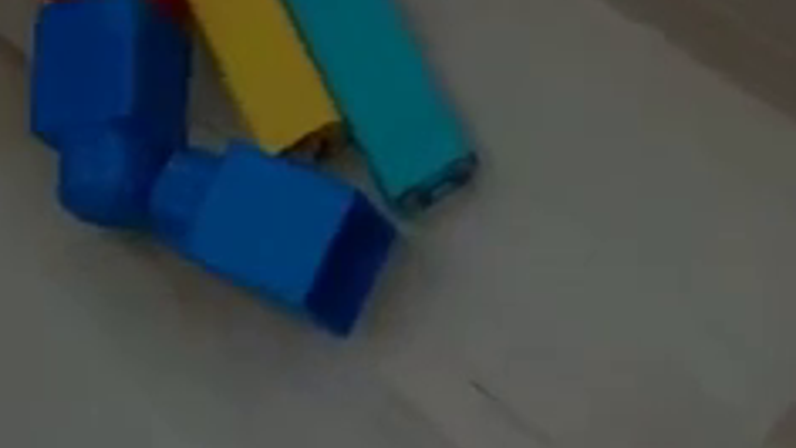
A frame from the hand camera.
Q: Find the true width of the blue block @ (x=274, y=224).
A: It's about 3.2 centimetres across.
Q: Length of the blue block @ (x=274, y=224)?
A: About 6.0 centimetres.
